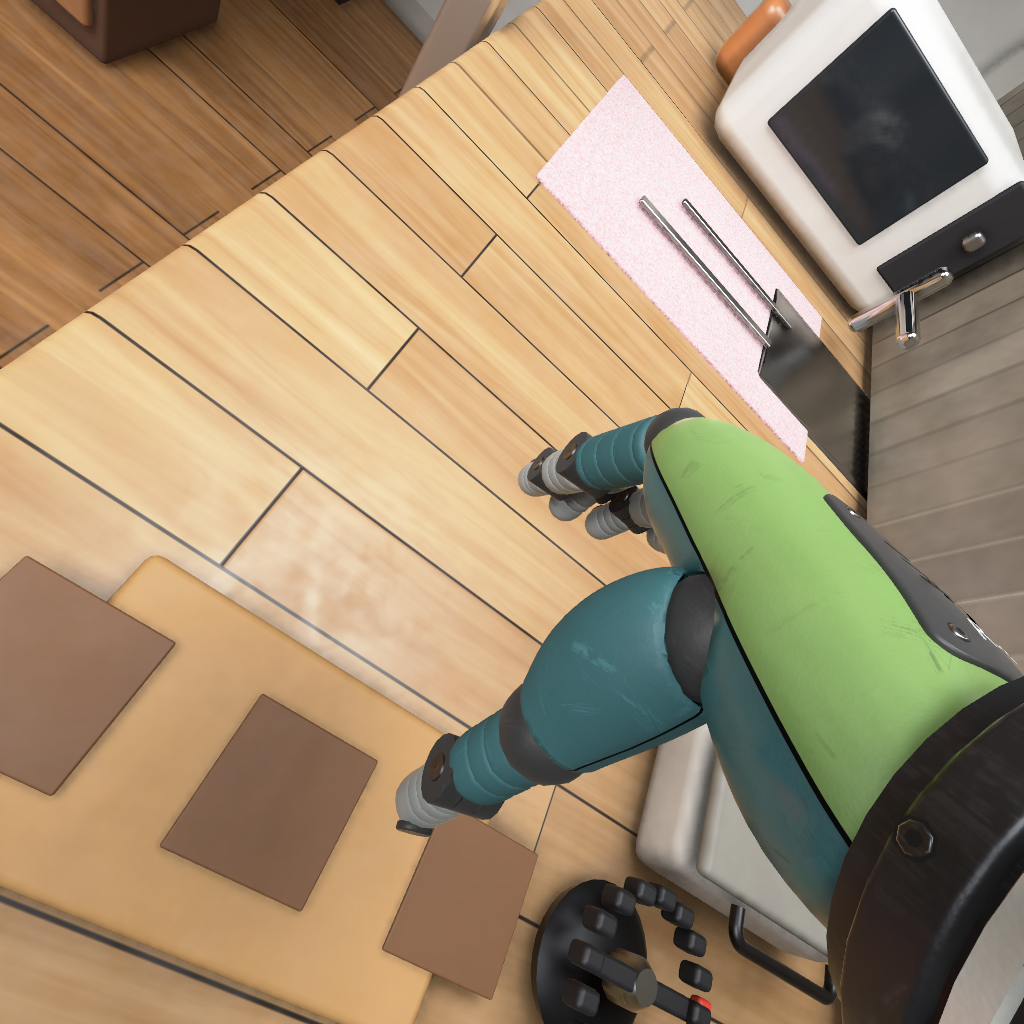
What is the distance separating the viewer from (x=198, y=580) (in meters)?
0.34

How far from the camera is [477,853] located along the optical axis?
38.1 centimetres

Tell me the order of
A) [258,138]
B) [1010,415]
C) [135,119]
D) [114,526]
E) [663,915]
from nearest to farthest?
[114,526] → [663,915] → [1010,415] → [135,119] → [258,138]

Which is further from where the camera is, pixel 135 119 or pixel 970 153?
pixel 135 119

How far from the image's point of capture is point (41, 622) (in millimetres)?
291

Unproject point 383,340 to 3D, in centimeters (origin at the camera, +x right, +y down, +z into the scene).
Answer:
(-10.9, -14.5, 48.7)

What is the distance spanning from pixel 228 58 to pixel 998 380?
2013mm

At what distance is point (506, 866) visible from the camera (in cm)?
39.0

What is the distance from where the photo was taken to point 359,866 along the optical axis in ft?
1.12

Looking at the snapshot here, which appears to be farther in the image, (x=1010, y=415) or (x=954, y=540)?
(x=1010, y=415)

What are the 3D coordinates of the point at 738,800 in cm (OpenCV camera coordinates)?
(3.2, 4.0, 8.0)

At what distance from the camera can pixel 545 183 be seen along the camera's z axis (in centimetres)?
69.3

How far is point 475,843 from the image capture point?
1.254 ft

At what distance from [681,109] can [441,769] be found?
3.937 ft

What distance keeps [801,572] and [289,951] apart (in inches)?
14.14

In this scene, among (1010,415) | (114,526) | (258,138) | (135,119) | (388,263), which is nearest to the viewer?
(114,526)

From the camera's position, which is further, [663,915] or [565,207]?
[565,207]

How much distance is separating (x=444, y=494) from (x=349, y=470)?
0.08 meters

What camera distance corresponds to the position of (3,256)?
45.30 inches

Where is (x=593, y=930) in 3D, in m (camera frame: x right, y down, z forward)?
(0.051, 0.263, 0.362)

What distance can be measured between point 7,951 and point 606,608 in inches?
13.61

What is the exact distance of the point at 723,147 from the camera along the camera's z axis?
1.06 m

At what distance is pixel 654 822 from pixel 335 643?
0.29 m
